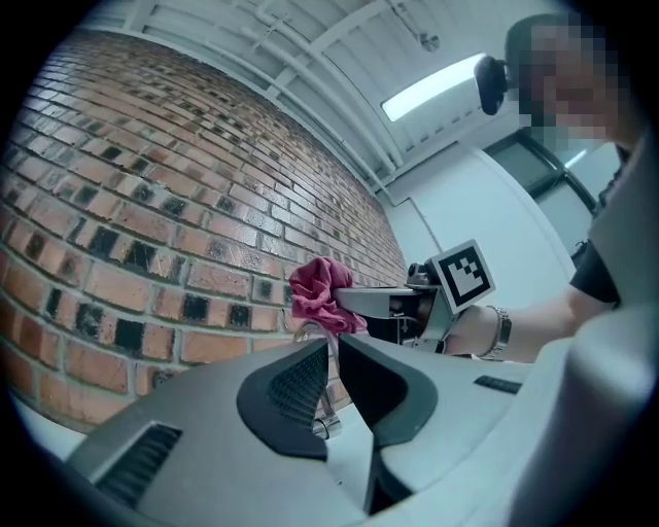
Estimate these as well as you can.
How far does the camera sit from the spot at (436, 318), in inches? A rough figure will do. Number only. 5
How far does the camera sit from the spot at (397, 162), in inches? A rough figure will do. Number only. 67
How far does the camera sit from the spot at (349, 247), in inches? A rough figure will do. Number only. 28
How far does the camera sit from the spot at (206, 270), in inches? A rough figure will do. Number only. 9
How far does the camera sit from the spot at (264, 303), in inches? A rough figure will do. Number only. 12
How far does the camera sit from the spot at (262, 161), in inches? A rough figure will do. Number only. 19
